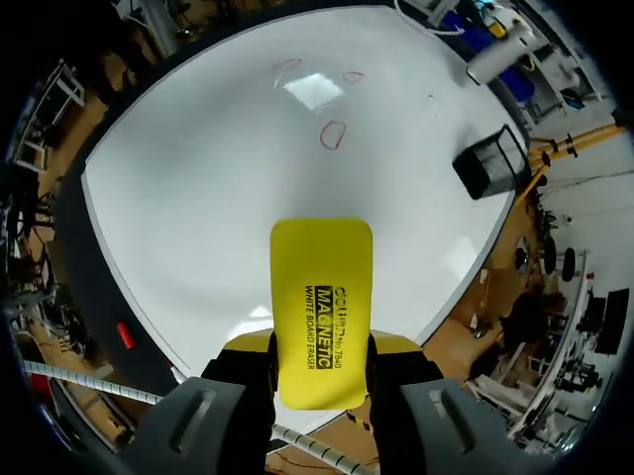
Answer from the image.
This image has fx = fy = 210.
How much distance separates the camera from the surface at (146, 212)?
approx. 19.3 cm
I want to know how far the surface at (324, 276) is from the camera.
approx. 8.8 cm
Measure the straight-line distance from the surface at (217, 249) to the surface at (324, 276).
approx. 16.5 cm
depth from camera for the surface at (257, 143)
approx. 21.8 cm
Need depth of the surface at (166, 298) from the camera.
approx. 19.3 cm
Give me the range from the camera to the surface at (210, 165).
approx. 20.9 cm
